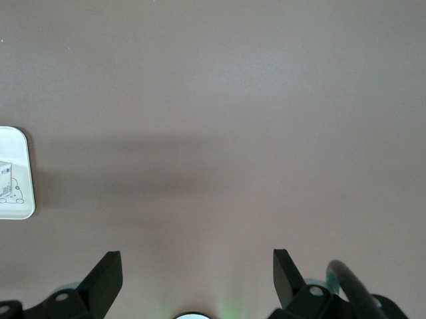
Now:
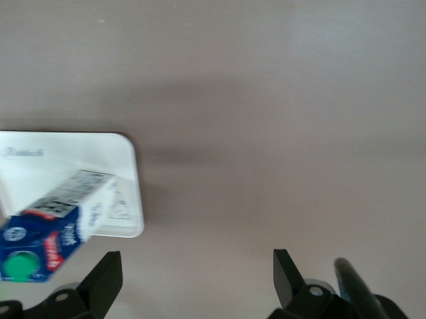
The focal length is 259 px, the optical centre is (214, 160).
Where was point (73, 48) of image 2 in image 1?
out of view
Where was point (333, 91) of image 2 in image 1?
[173, 98]
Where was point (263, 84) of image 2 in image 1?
[125, 92]
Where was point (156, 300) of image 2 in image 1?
[48, 284]
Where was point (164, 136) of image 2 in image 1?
[53, 130]
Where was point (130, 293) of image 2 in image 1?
[22, 279]
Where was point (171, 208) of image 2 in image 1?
[59, 191]
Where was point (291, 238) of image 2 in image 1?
[158, 215]
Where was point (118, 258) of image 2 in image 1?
on the gripper
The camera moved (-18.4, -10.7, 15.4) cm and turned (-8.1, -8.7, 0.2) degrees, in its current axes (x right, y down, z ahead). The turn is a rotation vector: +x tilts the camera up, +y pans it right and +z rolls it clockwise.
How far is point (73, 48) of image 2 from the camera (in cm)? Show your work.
Match in image 1: out of view, so can't triangulate
Estimated depth ≈ 41.2 cm
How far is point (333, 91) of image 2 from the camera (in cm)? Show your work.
Match in image 1: (173, 98)
Lens distortion: small
With the camera's turn undone = (173, 98) rotated by (8.1, 8.7, -0.2) degrees = (211, 59)
Shift in x = 211 - 333 = -122 px
Pixels from centre = 211 - 214 = -3 px
Depth = (focal length * move right - pixels from centre * move ahead) / shift = (259 * (-18.4) - (-3) * 15.4) / (-122) = (-4765.6 - (-46.2)) / (-122) = -4719.4 / (-122) = 38.7 cm
